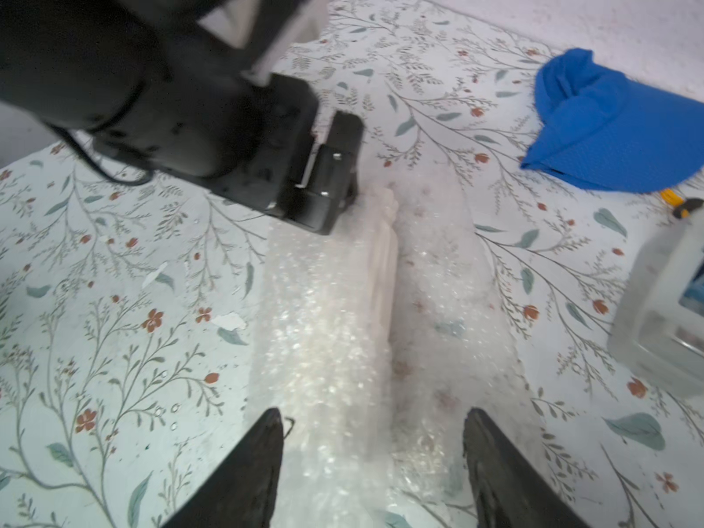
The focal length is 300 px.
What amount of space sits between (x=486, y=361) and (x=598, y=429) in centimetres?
7.7

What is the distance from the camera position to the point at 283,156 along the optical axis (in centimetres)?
15.2

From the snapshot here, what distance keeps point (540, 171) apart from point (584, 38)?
0.265 m

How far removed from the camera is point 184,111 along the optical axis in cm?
12.3

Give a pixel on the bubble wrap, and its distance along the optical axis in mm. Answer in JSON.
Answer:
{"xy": [321, 329], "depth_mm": 177}

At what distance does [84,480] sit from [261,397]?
0.524 ft

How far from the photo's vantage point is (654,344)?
0.172m

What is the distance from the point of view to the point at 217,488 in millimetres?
67

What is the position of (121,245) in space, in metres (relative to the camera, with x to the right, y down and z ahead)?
(-0.239, -0.018, 0.328)

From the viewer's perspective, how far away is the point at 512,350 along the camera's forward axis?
0.215 meters

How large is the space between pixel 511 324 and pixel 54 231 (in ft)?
1.575

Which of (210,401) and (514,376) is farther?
(210,401)

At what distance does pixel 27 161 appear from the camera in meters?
0.427

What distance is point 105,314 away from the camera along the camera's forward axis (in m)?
0.290

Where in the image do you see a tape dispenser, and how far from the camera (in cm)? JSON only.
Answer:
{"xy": [695, 302], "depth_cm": 17.6}

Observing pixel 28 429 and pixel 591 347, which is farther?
pixel 28 429

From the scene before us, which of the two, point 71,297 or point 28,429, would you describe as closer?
point 28,429

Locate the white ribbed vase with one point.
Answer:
[386, 257]

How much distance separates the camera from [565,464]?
0.585ft

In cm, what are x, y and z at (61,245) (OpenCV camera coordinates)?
(-30.9, -1.8, 34.2)
